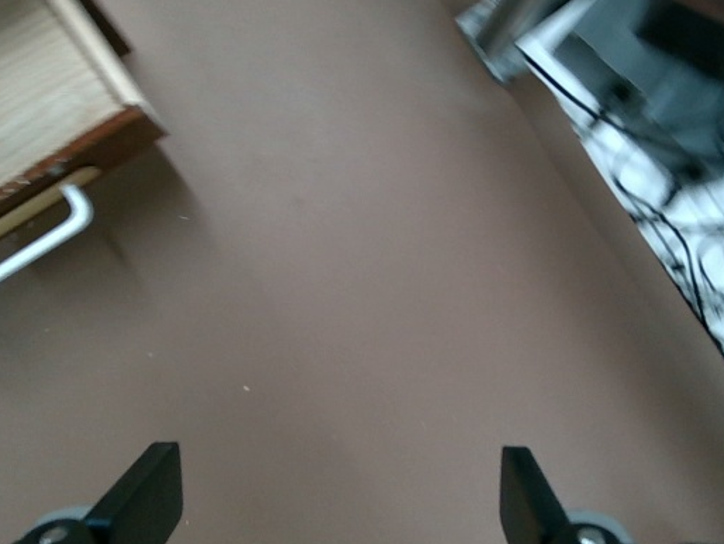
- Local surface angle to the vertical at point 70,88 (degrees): 88 deg
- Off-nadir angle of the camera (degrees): 5 deg
